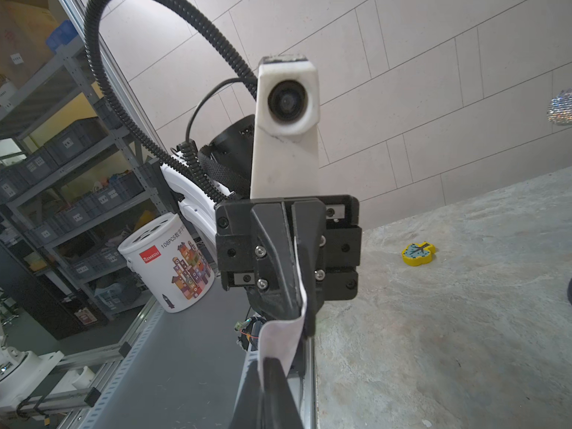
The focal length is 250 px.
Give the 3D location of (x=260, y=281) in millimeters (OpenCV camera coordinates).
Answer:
(-16, 38, 144)

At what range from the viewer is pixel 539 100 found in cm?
57.6

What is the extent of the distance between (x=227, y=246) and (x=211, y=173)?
10.3 centimetres

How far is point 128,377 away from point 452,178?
2.961 feet

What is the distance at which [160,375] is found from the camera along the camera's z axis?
50.9 cm

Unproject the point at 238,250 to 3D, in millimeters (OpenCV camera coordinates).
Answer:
(-35, 24, 172)

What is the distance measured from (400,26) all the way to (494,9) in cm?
15.9

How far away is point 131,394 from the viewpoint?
496 mm

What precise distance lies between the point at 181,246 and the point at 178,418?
1.223 feet

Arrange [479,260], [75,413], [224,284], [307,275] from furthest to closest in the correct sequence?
[75,413], [479,260], [224,284], [307,275]

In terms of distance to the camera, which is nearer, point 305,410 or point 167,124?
point 305,410

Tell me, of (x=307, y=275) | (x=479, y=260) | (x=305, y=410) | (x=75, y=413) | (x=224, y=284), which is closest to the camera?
(x=307, y=275)

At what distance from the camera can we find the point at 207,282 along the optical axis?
28.12 inches

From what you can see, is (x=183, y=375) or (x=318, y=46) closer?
(x=183, y=375)

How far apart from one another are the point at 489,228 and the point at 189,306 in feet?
2.346

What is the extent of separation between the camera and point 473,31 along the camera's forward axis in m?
0.541

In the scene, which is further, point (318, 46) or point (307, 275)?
point (318, 46)

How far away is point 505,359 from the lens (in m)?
0.317

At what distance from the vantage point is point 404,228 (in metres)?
0.602

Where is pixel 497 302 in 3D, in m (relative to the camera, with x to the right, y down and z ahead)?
(0.300, 0.118, 0.380)

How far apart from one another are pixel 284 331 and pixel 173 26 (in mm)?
718

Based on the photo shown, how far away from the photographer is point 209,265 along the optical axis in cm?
75.2

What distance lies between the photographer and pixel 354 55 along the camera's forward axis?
1.886ft
